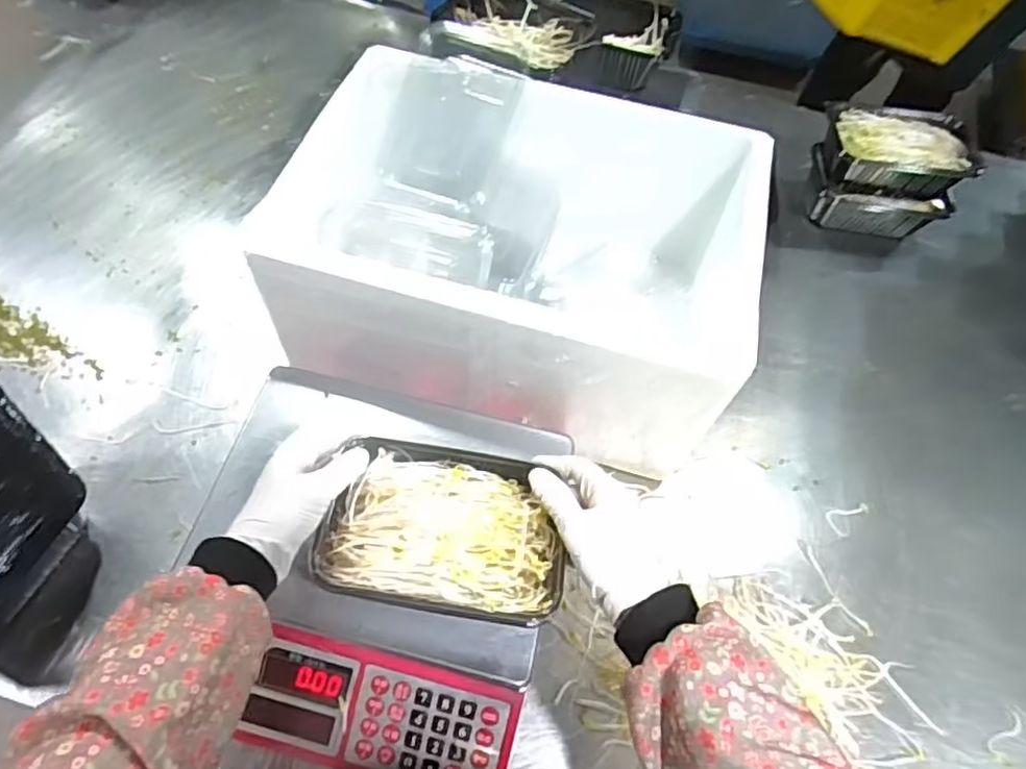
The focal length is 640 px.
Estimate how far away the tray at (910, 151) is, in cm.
84.3
